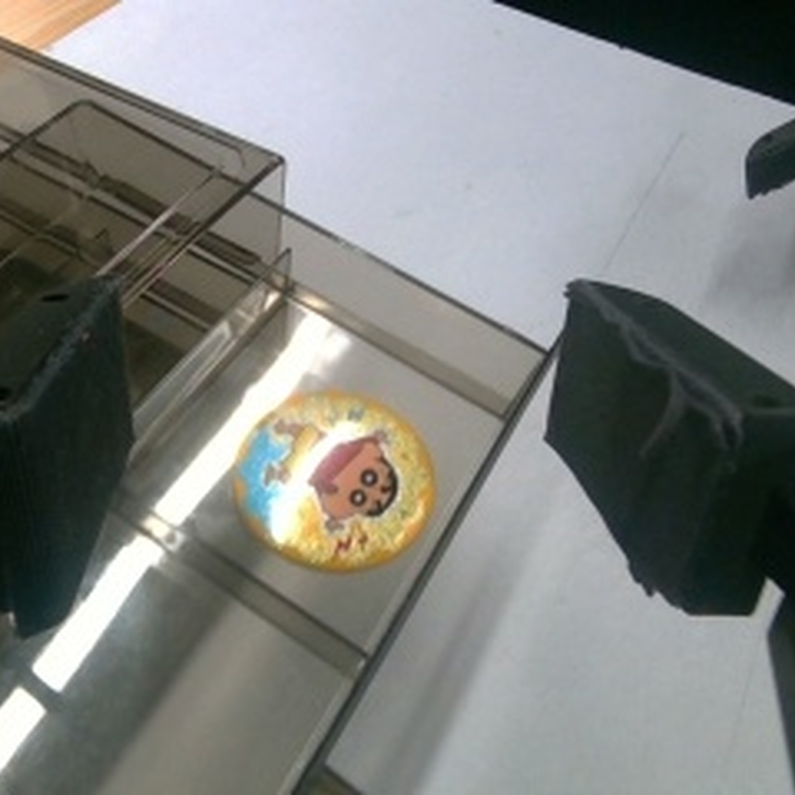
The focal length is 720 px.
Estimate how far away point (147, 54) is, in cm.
37.3
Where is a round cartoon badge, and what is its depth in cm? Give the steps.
Location: (332, 481)
Opposite edges: (236, 480), (432, 480)
Apparent size = 432 - 236 = 196 px
True size ≈ 4.3 cm
Distance from the camera = focal length * true size / apparent size = 720 * 4.3 / 196 = 15.8 cm
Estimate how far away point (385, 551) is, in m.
0.149
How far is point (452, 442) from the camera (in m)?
0.250
